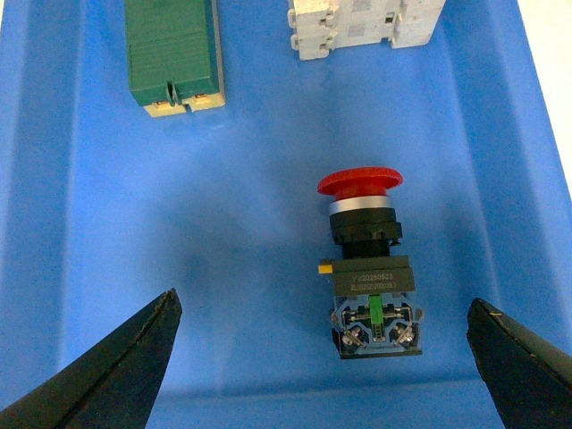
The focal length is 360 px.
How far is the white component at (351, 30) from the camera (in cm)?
19.5
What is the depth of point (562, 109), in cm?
18.5
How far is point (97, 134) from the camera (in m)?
0.206
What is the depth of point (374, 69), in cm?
19.9
